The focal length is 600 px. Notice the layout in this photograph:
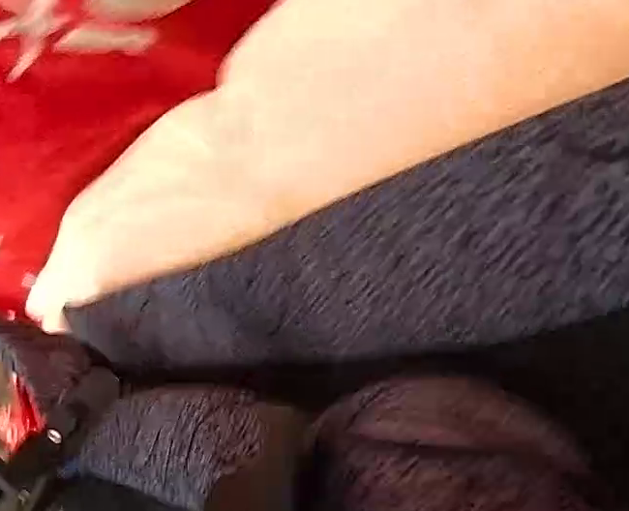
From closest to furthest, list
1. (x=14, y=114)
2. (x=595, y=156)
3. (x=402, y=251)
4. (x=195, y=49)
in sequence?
1. (x=595, y=156)
2. (x=402, y=251)
3. (x=195, y=49)
4. (x=14, y=114)

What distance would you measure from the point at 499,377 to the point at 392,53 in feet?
0.21

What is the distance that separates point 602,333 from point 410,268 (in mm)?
41

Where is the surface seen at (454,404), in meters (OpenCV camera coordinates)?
(0.025, 0.026, 0.103)

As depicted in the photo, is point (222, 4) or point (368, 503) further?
point (222, 4)

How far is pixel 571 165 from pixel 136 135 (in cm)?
17.8

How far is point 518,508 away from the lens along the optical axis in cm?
8.2

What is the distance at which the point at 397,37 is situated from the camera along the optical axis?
10.8 centimetres

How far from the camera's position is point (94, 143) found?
231 mm

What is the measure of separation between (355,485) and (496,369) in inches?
1.32

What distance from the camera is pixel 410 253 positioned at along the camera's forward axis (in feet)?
0.38

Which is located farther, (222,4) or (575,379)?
(222,4)

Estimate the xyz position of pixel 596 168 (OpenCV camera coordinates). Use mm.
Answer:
(42, -13, 83)

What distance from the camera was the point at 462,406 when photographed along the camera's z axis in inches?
4.00

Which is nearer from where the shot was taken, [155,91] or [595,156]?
[595,156]

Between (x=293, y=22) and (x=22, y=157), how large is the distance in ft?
0.53

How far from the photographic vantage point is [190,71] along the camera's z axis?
0.562ft

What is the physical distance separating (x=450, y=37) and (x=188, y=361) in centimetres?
14.0

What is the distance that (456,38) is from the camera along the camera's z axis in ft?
0.32

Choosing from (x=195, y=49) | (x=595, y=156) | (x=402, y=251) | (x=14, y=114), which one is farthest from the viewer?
(x=14, y=114)

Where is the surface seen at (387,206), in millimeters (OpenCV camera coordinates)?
(15, -10, 119)

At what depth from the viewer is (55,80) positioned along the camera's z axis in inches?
6.88

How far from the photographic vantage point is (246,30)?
14.5cm
